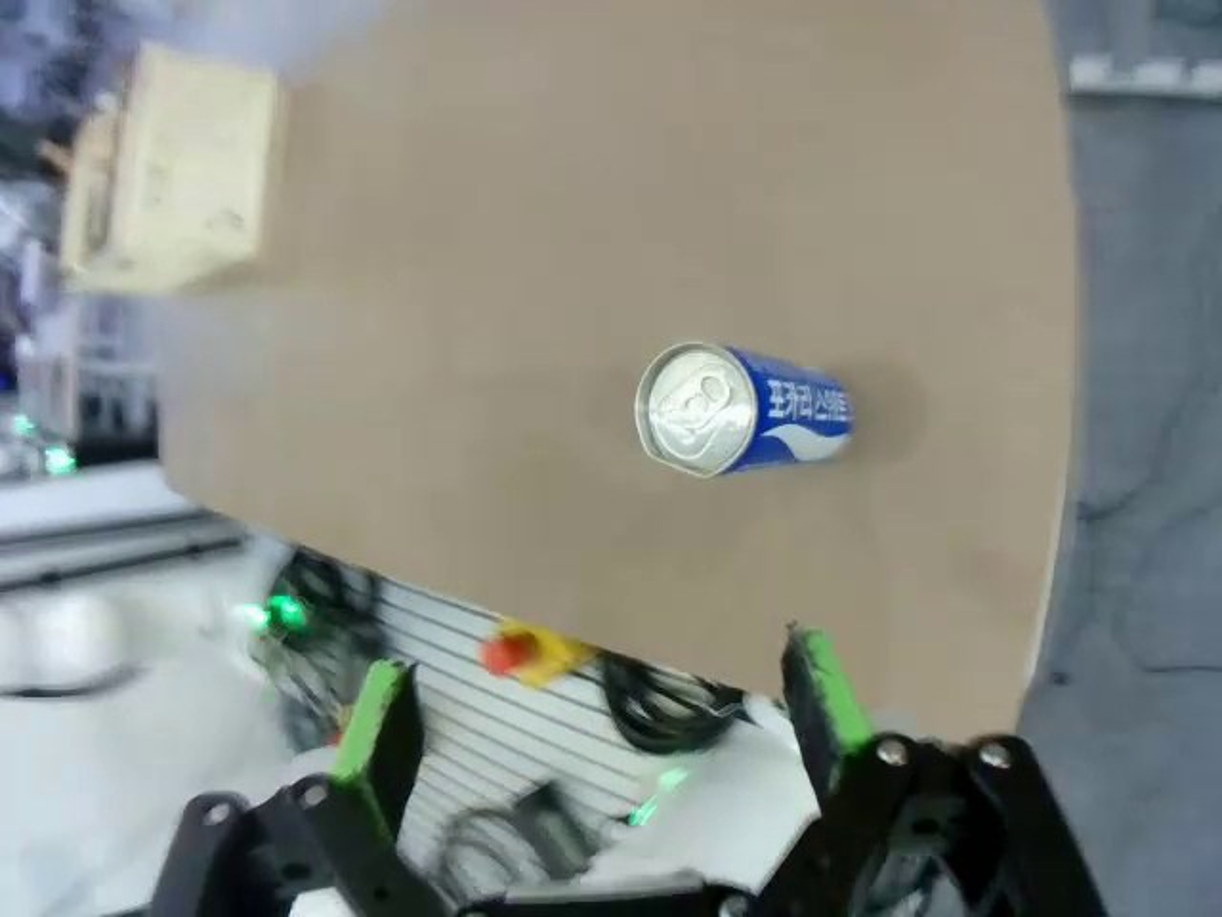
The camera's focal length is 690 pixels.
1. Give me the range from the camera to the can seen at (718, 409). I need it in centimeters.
26.3
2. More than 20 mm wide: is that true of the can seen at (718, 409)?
yes
